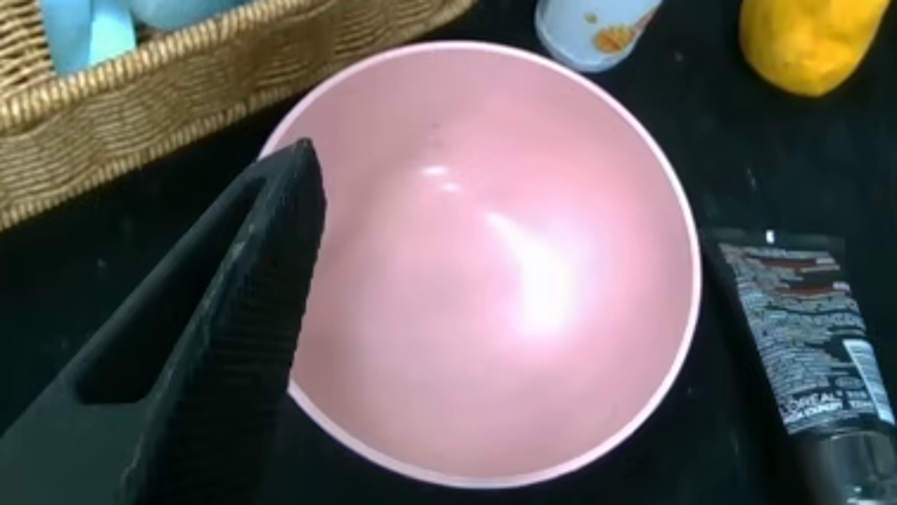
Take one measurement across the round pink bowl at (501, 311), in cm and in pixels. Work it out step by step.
Physical span ≈ 14.6 cm
Opposite edges: (463, 44), (512, 485)
Span in the image = √((512 − 463)² + (485 − 44)²) = 444 px
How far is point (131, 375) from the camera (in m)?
0.08
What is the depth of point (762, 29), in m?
0.38
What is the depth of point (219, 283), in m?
0.09
